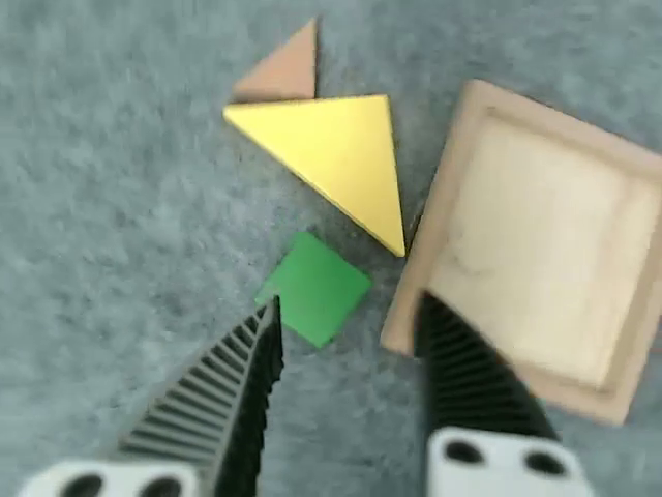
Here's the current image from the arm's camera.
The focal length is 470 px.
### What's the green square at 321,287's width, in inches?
Looks like 1.3in.

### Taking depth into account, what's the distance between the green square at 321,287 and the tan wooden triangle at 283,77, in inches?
3.4in

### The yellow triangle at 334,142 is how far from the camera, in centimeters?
Roughly 18.5cm.

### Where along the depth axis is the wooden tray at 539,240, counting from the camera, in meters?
It's about 0.190m away.

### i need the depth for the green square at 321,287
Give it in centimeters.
About 18.7cm from the camera.

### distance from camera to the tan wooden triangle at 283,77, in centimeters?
Estimated at 18.9cm.

